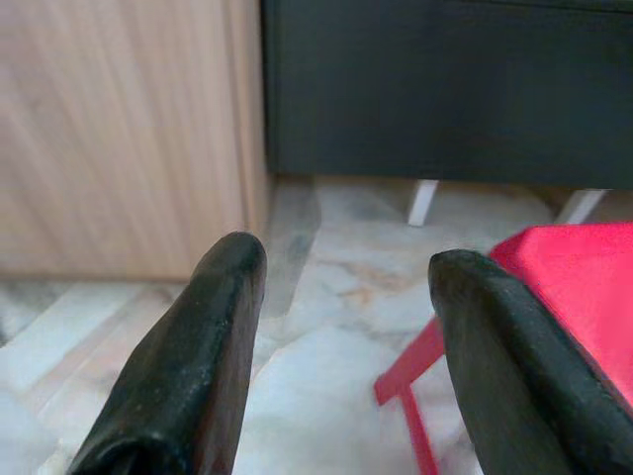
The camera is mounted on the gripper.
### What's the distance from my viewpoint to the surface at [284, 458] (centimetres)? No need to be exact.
Roughly 64 centimetres

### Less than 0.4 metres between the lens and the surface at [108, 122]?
No

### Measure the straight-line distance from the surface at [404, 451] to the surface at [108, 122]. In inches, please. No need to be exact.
Roughly 26 inches

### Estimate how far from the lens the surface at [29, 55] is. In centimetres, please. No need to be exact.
Roughly 45 centimetres

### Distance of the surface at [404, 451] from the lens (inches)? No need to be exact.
Roughly 26 inches

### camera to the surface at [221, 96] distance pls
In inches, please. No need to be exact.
Roughly 19 inches

